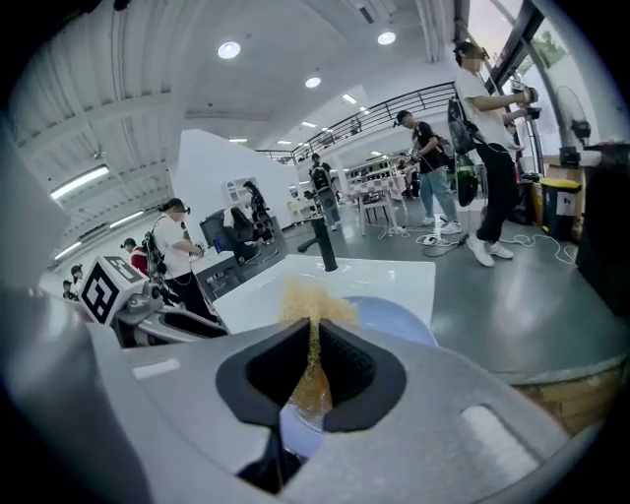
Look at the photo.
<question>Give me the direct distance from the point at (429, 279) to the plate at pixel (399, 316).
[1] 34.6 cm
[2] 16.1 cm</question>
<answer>[2]</answer>
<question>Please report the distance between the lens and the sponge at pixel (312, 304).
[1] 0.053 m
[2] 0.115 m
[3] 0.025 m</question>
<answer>[2]</answer>
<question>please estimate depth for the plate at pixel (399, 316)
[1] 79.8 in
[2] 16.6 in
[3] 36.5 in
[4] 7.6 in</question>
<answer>[4]</answer>
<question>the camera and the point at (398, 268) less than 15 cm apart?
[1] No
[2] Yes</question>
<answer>[1]</answer>
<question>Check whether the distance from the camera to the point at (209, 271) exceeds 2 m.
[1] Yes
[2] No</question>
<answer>[2]</answer>
